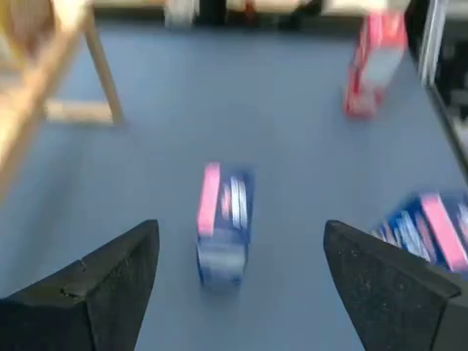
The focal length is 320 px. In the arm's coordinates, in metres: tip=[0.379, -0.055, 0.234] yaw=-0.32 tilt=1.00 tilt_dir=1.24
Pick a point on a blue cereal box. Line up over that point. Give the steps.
Blue cereal box: pixel (225, 209)
Going straight down, the gripper lands at: (221, 350)
Error right in the picture ≈ 0.000 m
Error up in the picture ≈ 0.077 m
Picture right, in the arm's axes = (cos(yaw), sin(yaw)) = (cos(-0.32), sin(-0.32)) = (0.949, -0.315)
Picture up, in the arm's axes = (-sin(yaw), cos(yaw)) = (0.315, 0.949)
Move = error right · picture right + error up · picture up = 0.000 · (0.949, -0.315) + 0.077 · (0.315, 0.949) = (0.024, 0.073) m
Target = tip + move = (0.379, -0.055) + (0.024, 0.073) = (0.403, 0.018) m
Length of the move = √(0.024² + 0.073²) = 0.077 m
Lined up before the move (within 0.02 m)? 0.077 ≥ 0.02, so no
